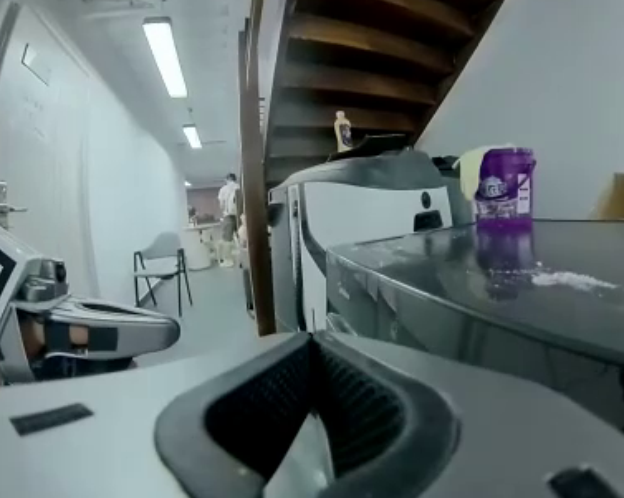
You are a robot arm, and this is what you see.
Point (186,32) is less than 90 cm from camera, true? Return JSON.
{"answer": false}
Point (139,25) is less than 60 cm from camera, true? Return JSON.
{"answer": false}
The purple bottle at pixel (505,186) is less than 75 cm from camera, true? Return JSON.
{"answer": true}
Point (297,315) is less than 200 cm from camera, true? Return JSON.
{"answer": true}
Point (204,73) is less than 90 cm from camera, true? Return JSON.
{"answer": false}
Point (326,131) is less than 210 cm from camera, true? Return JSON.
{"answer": true}
